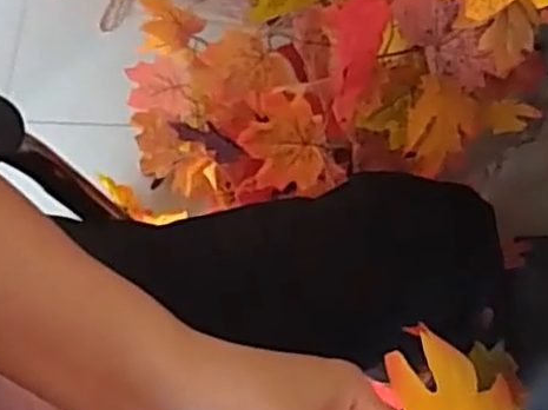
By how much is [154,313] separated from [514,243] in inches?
32.11

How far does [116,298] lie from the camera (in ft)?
1.071

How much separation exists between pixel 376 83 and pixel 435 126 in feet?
0.213

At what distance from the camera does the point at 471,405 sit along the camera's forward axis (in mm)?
399

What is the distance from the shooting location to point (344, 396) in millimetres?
330

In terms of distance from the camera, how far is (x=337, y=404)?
1.070 feet

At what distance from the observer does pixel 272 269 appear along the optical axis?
0.638 metres

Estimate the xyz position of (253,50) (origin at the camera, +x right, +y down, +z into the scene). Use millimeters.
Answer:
(-19, -163, 818)

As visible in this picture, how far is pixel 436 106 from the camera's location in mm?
598

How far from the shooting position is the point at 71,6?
4.208ft

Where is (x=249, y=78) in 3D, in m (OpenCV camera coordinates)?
(-0.024, -0.133, 0.814)

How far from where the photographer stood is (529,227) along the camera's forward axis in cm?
109.1

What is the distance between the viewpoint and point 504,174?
113.3cm

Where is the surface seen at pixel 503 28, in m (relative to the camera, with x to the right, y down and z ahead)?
(0.157, -0.120, 0.515)
